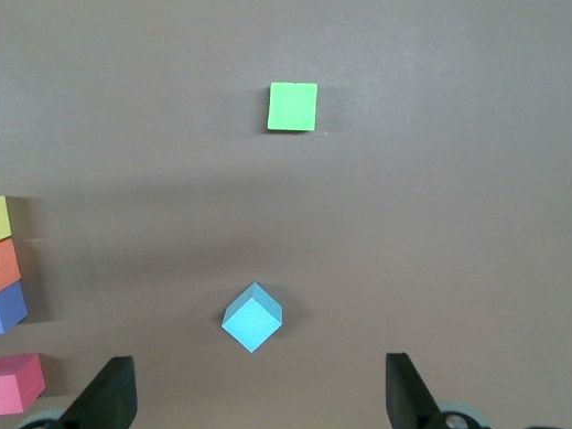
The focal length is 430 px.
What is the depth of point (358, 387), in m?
0.675
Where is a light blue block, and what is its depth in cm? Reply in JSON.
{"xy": [255, 315], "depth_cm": 58.9}
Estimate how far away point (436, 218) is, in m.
0.628
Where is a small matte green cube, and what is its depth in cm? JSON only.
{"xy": [293, 100], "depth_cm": 53.5}
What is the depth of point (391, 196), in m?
0.620
